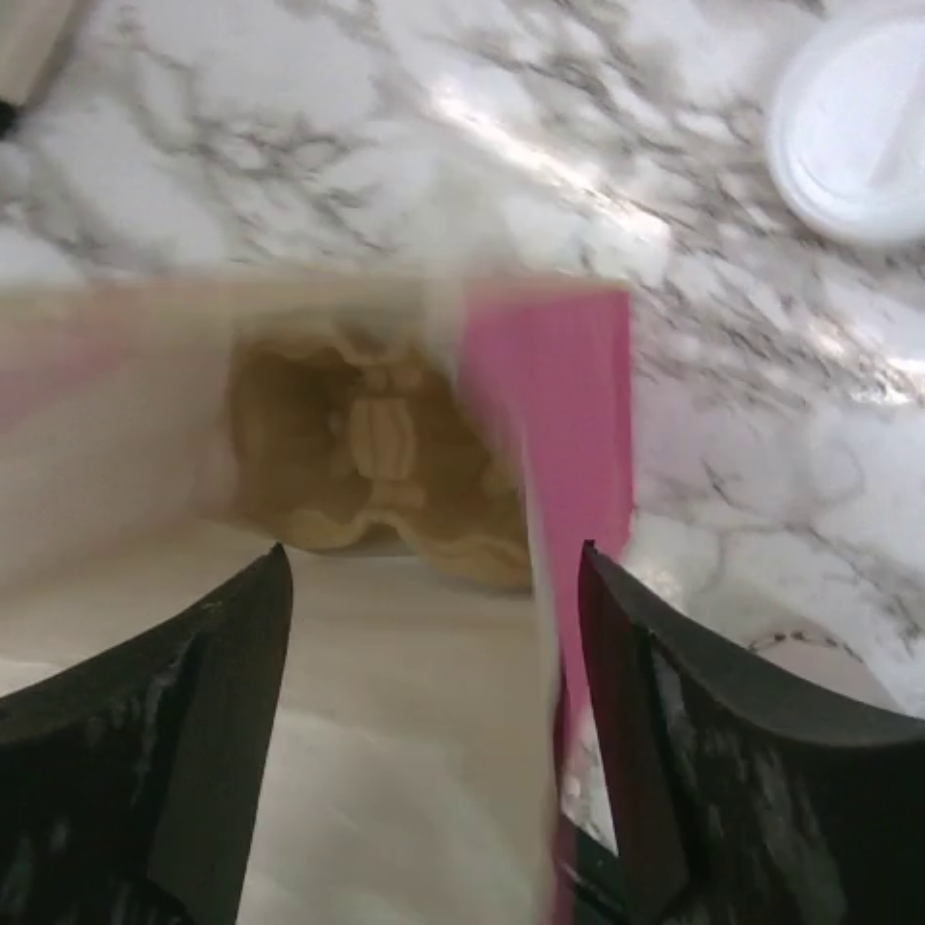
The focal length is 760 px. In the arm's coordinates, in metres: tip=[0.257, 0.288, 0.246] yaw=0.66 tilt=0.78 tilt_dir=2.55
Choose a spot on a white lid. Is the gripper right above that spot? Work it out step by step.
White lid: pixel (906, 110)
Spot straight below the gripper: (590, 441)
Offset right in the image ~ 0.122 m
Offset up in the image ~ 0.132 m
Image right, in the arm's axes = (cos(yaw), sin(yaw)) = (cos(0.66), sin(0.66)) = (0.790, 0.613)
Image up, in the arm's axes = (-sin(yaw), cos(yaw)) = (-0.613, 0.790)
Move = offset right * image right + offset up * image up = 0.122 * (0.790, 0.613) + 0.132 * (-0.613, 0.790) = (0.015, 0.179) m
New position = tip + move = (0.257, 0.288) + (0.015, 0.179) = (0.272, 0.467) m
Distance to move = sqrt(0.015**2 + 0.179**2) = 0.180 m
Lined up (within 0.02 m)? 0.180 >= 0.02, so no
